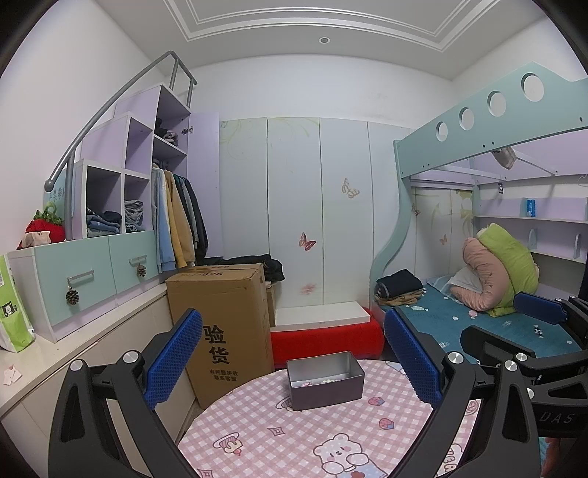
the surface at column 210, row 273 vs the surface at column 187, row 135 nearer camera = the surface at column 210, row 273
the surface at column 409, row 266 observed depth = 1748 mm
the surface at column 200, row 188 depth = 1529 mm
closer one (the surface at column 456, row 145, the surface at column 384, row 389) = the surface at column 384, row 389
the surface at column 175, row 273 distance from lens = 1162 mm
direct distance the surface at column 187, row 135–the surface at column 409, row 266 = 2090 mm
Euclidean distance the surface at column 175, row 273 to the surface at column 456, row 145 = 1710 mm
Euclidean the surface at column 384, row 389–the surface at column 200, row 188 = 1618 mm
